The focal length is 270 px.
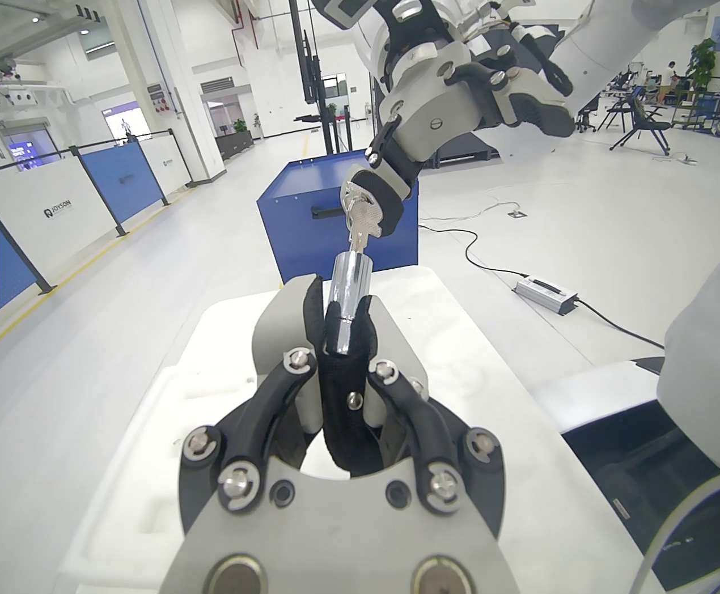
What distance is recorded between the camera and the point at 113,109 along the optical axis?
438.8 cm

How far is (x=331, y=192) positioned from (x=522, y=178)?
10.952 feet

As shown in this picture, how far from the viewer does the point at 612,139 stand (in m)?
4.127

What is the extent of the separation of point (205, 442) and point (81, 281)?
3.595 metres

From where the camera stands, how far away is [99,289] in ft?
7.210

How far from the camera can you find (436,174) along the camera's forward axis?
372.3 cm

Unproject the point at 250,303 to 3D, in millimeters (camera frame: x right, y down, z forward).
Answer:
(-277, 16, 673)

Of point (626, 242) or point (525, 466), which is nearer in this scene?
point (525, 466)

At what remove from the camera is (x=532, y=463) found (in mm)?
314

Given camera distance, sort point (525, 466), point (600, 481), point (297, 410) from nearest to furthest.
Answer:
point (297, 410), point (525, 466), point (600, 481)

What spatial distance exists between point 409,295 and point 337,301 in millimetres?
510

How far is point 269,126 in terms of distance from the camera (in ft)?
21.340

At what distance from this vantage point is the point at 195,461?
2.45 inches

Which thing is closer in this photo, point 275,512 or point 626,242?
point 275,512

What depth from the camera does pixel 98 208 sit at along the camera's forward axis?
10.054ft

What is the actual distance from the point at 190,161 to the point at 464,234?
5796 millimetres

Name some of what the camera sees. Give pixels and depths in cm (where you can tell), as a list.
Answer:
- keyhole (355, 255)
- key (362, 222)
- lock (347, 281): 13.2 cm

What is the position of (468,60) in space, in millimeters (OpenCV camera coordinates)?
(72, -155, 175)
